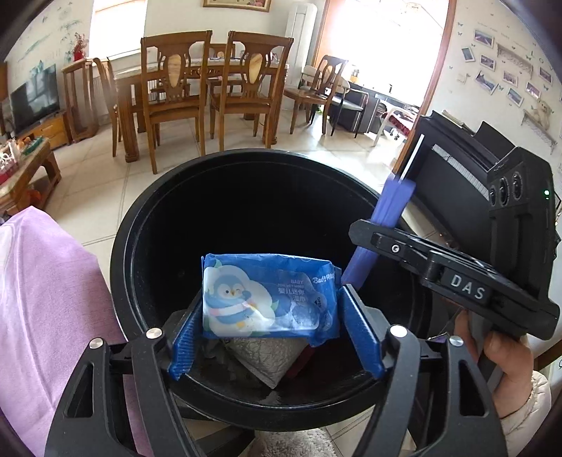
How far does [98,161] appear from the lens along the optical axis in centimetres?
145.6

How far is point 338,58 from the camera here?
1.84m

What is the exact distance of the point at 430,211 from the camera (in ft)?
5.24

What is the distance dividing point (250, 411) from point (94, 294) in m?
0.13

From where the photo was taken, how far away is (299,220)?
303 mm

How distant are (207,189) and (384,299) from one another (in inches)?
8.72

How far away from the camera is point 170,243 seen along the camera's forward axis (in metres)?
0.20

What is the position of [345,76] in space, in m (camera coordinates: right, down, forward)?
(0.965, -2.187, 2.299)

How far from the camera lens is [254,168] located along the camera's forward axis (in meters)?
0.26

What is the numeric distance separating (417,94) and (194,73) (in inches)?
168.15

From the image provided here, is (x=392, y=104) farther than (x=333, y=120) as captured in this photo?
Yes

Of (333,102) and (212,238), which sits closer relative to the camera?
(212,238)

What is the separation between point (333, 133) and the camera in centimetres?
260.8

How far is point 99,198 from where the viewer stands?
3.801 feet

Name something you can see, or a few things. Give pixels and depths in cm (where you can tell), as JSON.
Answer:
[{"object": "black bin", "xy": [118, 246], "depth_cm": 12.9}, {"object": "purple cloth", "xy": [46, 281]}, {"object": "television", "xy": [33, 95]}, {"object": "grey pouch", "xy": [260, 359]}, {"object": "blue wet wipes pack", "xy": [267, 299], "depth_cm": 10.2}]

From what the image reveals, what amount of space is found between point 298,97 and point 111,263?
251.2 centimetres

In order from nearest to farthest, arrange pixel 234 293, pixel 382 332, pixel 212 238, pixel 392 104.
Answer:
pixel 382 332 → pixel 234 293 → pixel 212 238 → pixel 392 104

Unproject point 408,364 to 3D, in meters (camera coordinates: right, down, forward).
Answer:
(0.044, 0.043, 0.053)
